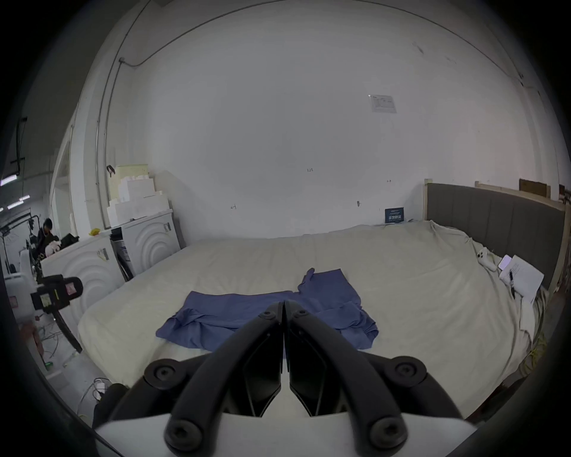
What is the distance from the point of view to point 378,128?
102.7 centimetres

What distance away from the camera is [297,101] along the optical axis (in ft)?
3.465

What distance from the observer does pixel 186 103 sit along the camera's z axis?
1130 mm

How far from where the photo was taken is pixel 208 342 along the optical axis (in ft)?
1.196

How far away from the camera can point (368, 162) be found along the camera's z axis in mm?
1114

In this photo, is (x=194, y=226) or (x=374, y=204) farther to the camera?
(x=194, y=226)

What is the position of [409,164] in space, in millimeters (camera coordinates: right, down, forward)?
(990, -512, 1057)

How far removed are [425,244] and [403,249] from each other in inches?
5.54

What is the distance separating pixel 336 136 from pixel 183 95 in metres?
1.499

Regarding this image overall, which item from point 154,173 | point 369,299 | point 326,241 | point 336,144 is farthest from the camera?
point 154,173

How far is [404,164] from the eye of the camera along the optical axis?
1.067m

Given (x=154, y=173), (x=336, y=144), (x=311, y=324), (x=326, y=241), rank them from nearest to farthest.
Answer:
(x=311, y=324), (x=326, y=241), (x=336, y=144), (x=154, y=173)

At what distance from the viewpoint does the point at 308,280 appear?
1.908 feet

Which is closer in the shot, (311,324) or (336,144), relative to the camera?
(311,324)

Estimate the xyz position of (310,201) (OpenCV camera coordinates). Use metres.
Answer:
(0.187, -0.203, 1.250)

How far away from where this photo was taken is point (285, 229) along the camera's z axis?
1.328 metres

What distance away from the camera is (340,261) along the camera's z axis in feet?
2.430

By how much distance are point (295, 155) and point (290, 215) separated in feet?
1.501

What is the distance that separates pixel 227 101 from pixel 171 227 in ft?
3.928

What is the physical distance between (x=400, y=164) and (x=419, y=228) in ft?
1.739

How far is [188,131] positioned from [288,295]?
1566mm

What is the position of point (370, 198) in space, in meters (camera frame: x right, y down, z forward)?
(0.652, -0.235, 1.181)
